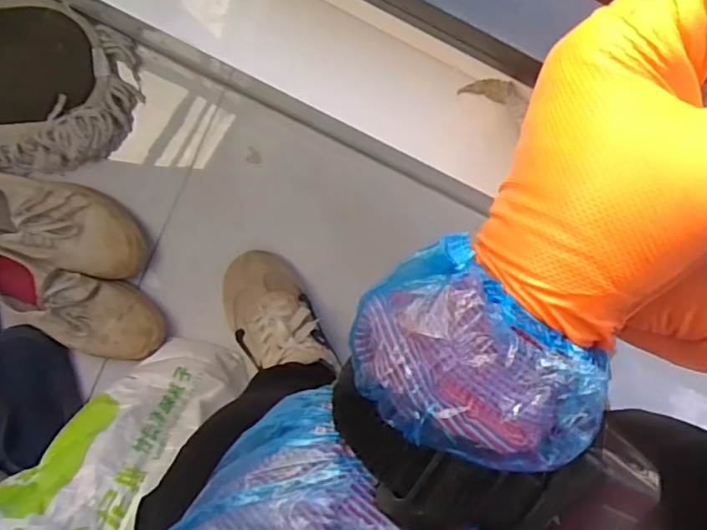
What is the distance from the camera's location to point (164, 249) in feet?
2.33

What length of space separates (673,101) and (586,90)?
0.071 ft

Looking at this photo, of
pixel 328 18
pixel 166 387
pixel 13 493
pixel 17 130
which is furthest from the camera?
pixel 17 130

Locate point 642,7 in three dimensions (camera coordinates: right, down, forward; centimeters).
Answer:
(7.6, -6.8, 14.3)

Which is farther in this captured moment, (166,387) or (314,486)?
(166,387)

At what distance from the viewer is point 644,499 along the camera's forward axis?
174 millimetres

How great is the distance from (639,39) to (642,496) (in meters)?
0.14

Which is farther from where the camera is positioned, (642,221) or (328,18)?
(328,18)

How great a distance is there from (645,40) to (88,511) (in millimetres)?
505

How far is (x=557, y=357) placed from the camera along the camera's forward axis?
0.15 m

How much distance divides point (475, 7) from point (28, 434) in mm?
689

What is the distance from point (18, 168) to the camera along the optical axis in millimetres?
703

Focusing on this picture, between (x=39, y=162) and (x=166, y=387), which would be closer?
(x=166, y=387)

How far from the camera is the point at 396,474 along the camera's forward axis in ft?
0.56

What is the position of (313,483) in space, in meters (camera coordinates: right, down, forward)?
(-0.012, 0.066, 0.174)

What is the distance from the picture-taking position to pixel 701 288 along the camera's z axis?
24.0 cm

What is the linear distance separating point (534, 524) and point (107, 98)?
0.65 meters

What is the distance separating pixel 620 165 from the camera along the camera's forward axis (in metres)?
0.14

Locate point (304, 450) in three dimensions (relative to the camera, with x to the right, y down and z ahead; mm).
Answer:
(-15, 59, 182)

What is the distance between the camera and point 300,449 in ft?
0.60

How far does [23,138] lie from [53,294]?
0.21 metres

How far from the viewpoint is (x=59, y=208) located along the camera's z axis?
65.4cm

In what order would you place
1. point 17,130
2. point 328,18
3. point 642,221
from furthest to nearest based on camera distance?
point 17,130 → point 328,18 → point 642,221
